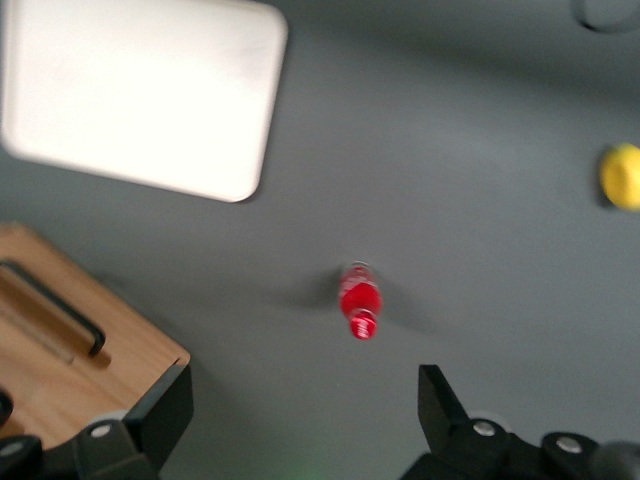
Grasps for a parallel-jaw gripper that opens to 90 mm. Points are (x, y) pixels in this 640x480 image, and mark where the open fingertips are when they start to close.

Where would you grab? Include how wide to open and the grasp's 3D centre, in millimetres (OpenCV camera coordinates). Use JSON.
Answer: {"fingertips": [[338, 315], [384, 308]], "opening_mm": 54, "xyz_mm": [43, 83, 447]}

